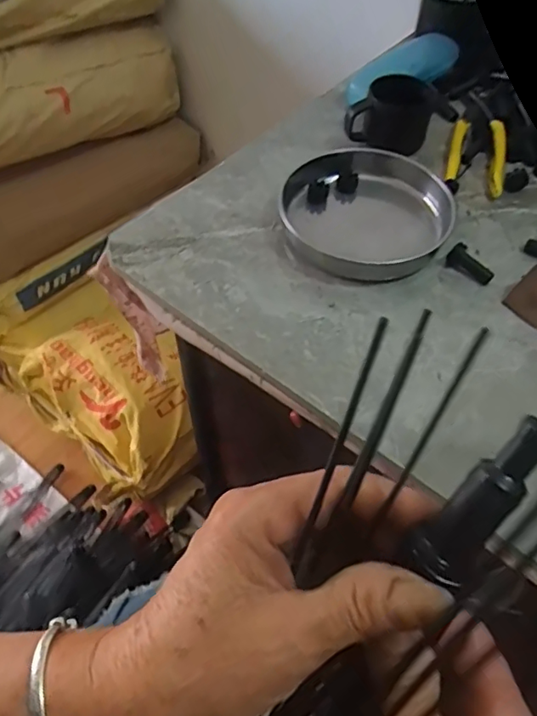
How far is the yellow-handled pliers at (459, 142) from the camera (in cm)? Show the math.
Edge pixels: (472, 92), (455, 181)
True size across the view ≈ 8.9 cm
Size in the image = √((472 - 455)² + (181 - 92)²) = 91 px
Focal length ≈ 550 px
Depth = focal length × true size / size in the image = 550 × 8.9 / 91 = 53.8 cm
